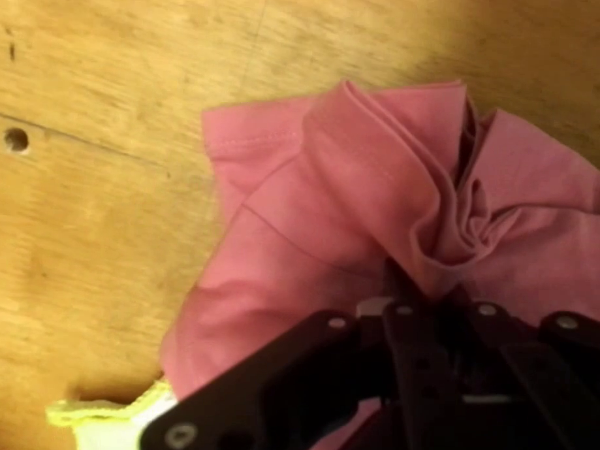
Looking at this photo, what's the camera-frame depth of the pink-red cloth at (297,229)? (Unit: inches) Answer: Approximately 7.0 inches.
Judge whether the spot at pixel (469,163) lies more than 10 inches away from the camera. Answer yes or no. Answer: No.
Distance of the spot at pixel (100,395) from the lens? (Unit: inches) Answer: Approximately 8.5 inches.
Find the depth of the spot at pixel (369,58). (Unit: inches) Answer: Approximately 7.4 inches.
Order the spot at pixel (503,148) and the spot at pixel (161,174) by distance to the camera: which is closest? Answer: The spot at pixel (503,148).
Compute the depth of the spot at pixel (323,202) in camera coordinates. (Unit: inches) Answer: Approximately 6.9 inches.
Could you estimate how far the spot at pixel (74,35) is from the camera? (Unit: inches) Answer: Approximately 7.6 inches.
